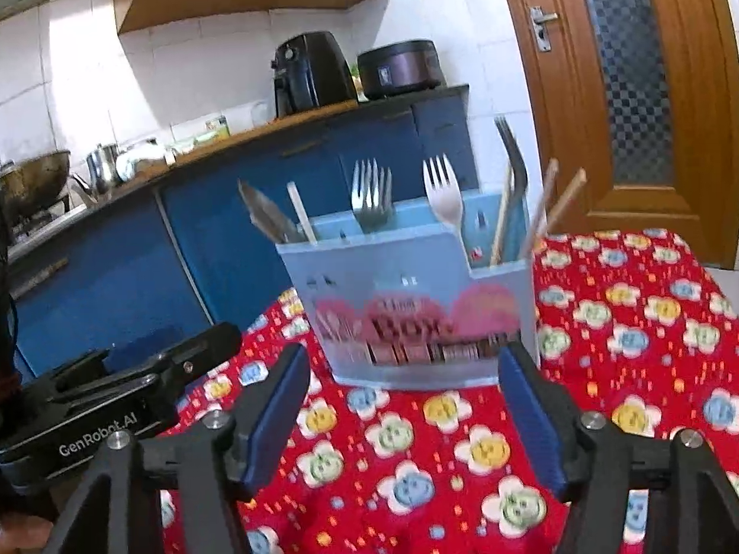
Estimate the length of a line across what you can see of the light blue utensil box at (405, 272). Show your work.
True span ≈ 15.8 cm
Edges: (395, 206), (425, 389)
Span in the image = √((425 − 395)² + (389 − 206)²) = 185 px
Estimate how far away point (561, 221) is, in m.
1.429
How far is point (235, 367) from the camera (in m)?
0.385
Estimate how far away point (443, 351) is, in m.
0.276
